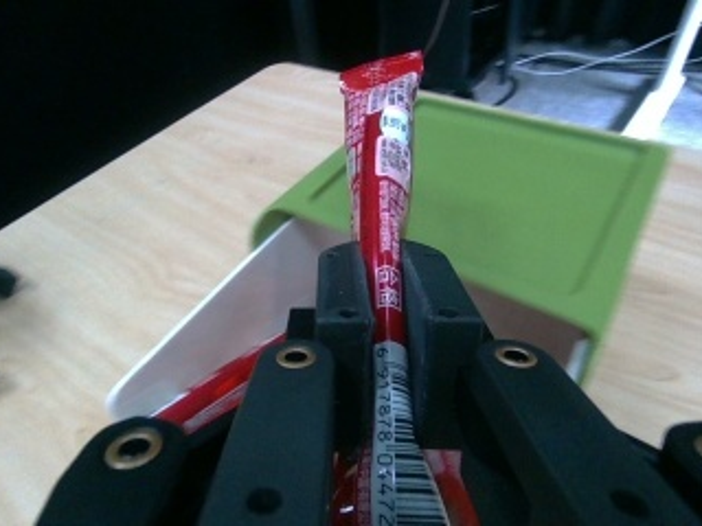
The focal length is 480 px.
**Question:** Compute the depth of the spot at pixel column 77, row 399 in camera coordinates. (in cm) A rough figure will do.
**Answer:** Approximately 30 centimeters

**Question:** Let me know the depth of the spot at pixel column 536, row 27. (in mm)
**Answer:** Approximately 2027 millimeters

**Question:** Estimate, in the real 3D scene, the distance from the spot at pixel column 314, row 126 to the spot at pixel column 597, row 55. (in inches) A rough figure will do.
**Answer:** Approximately 71 inches

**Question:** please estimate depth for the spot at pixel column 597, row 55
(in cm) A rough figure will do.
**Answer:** Approximately 187 centimeters

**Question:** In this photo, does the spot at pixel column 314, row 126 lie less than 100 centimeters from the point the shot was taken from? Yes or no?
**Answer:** Yes

